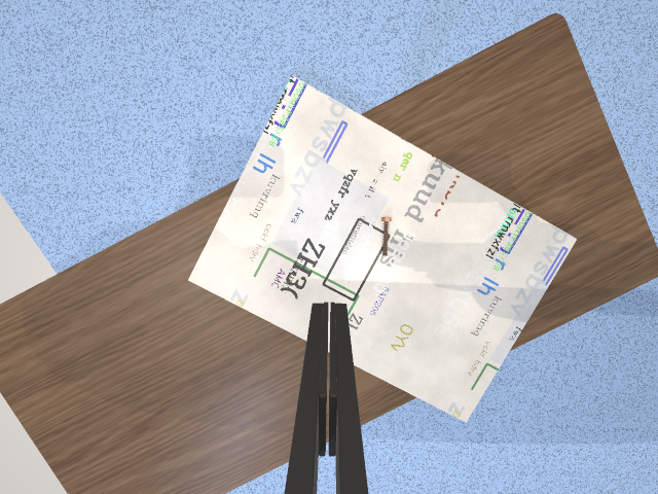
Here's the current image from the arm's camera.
What is the distance between the camera and the bolt at pixel (386,235) (centimetres)? Number only.
=> 17.4
Q: distance between the bolt at pixel (386,235) and the book at pixel (333,242) (centimetres)? Number only.
=> 3.9
What's the distance from my viewpoint to the surface at (425,162) (centimetres)? Number only.
=> 17.6
What's the camera depth reading for the book at pixel (333,242) (centimetres)? Number only.
=> 17.9
